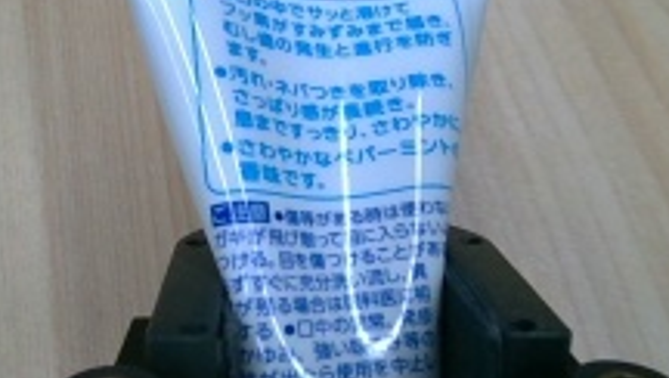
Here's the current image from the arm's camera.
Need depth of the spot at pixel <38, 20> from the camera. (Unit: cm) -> Around 15.4 centimetres
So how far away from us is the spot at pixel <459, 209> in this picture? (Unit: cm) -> Around 15.1 centimetres
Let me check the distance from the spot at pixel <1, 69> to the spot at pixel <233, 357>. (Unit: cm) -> Around 10.6 centimetres
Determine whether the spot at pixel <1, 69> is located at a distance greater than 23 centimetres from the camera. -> No
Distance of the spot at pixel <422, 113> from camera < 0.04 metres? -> No
